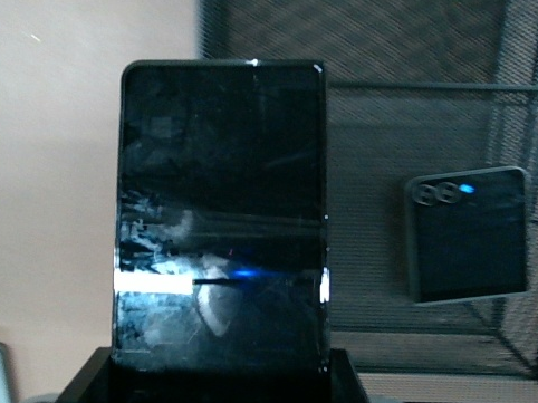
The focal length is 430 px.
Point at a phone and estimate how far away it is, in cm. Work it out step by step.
Pixel: (466, 216)
Edges: (464, 172), (471, 298)
Size in pixels = sqrt((471 - 464)^2 + (298 - 172)^2) = 126 px
Real size ≈ 7.9 cm
Distance = focal length * real size / size in pixels = 430 * 7.9 / 126 = 27.0 cm
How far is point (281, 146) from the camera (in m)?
0.142
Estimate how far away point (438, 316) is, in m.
0.393
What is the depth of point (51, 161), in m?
0.402
